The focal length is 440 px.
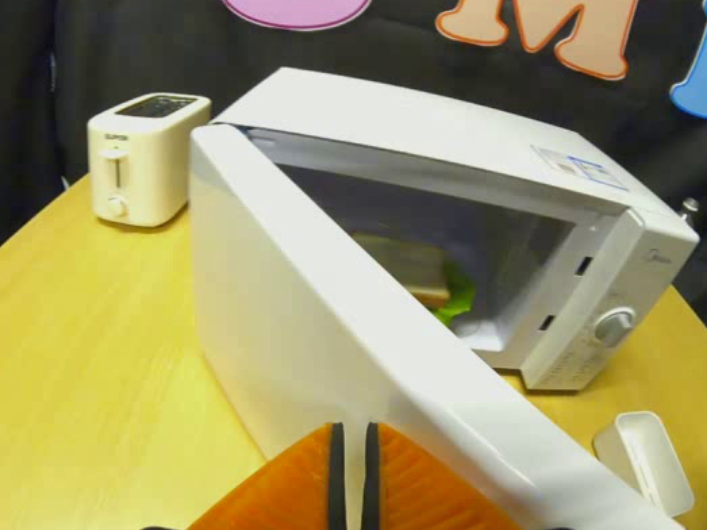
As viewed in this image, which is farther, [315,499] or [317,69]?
[317,69]

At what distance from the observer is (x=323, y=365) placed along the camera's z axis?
0.556 feet

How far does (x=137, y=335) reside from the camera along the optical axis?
39.6 cm

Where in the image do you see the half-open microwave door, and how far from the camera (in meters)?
[357,348], 0.145 meters

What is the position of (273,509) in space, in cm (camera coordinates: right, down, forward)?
(-2.0, 7.1, 9.2)

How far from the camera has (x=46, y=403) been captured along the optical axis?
294mm

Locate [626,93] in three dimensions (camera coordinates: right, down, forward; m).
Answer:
(0.465, -0.325, 0.573)

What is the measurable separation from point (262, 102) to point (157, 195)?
281 millimetres

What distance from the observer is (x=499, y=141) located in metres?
0.347

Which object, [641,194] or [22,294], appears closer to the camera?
[641,194]

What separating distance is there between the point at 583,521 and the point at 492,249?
424 mm

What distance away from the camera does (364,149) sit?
27.3 cm

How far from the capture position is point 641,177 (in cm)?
67.3

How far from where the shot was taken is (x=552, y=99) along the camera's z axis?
0.605 meters

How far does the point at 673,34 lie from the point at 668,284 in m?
0.570

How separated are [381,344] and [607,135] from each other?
28.23 inches

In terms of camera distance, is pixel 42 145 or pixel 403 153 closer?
pixel 403 153

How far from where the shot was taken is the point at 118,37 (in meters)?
0.581
